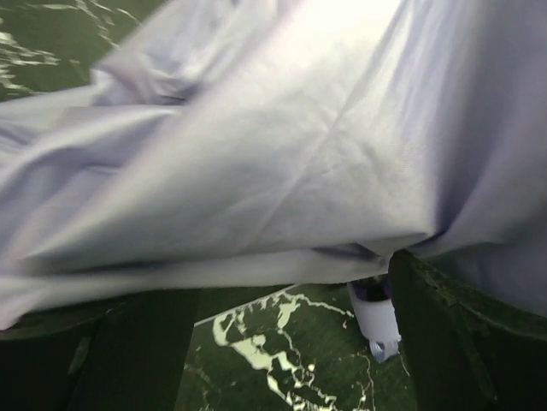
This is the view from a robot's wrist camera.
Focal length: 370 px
Operator: So how far away from us is the surface at (289, 212) in this picture? Measure in inches. A rough figure will do. Tell me briefly.
Robot: Approximately 5 inches.
Operator: The cloth @ (311, 145) — depth? Measure in inches. A rough figure will do. Tell me briefly.
Robot: That's 5 inches.
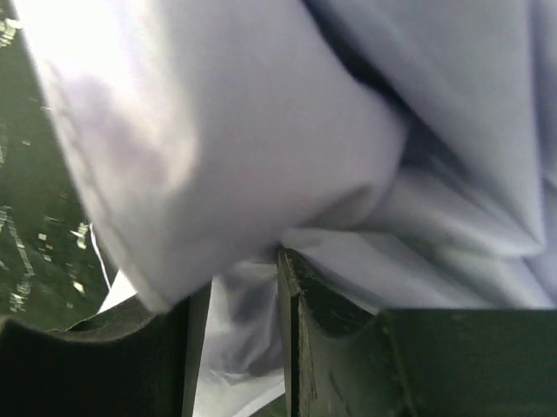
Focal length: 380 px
Operator: So how far away from us is the umbrella @ (241, 156) in this picture? Measure in inches. A rough figure will do. Tell me briefly.
Robot: Approximately 4 inches.
Operator: The surface at (466, 168) — depth? Measure in inches. A rough figure will do. Tell me briefly.
Robot: That's 5 inches.
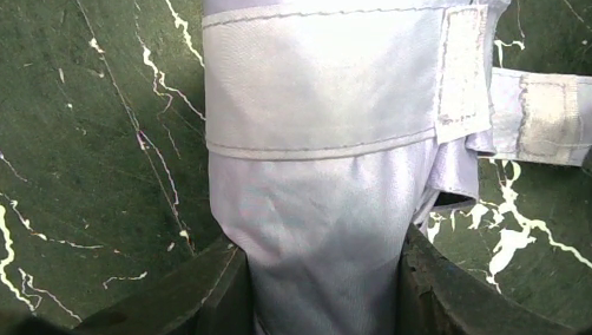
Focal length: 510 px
Operator: So how far away from us is the surface at (15, 185) in this picture? Measure in inches. A rough figure will do. Tell me briefly.
Robot: Approximately 6 inches.
Operator: The umbrella @ (314, 230) — depth? Measure in inches. A rough figure will do. Tell me briefly.
Robot: That's 4 inches.
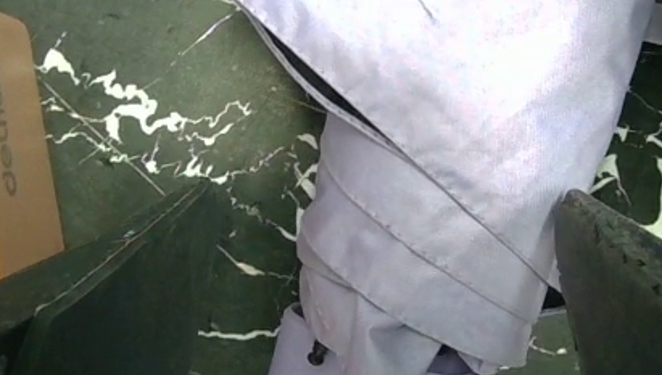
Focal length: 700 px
Operator: So how far away from us is the umbrella @ (480, 47) in this picture? Measure in inches. A rough figure will do. Tell me briefly.
Robot: Approximately 5 inches.
Operator: The surface at (94, 135) — depth? Measure in inches. A rough figure will do. Tell me briefly.
Robot: That's 8 inches.
